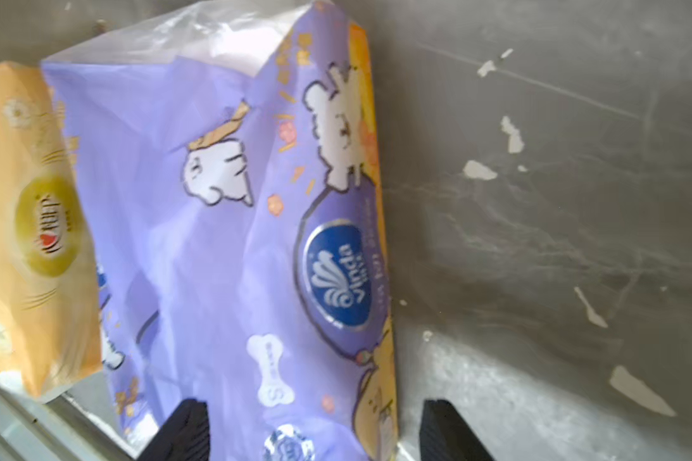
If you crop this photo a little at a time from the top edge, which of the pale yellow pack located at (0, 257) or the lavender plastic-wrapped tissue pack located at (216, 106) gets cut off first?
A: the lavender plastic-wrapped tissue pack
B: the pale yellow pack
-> A
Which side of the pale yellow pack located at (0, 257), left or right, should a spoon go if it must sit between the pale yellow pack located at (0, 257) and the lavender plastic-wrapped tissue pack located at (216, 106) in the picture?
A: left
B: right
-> B
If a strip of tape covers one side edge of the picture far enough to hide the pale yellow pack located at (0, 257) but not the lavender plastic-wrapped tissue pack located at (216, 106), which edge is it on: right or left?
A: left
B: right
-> A
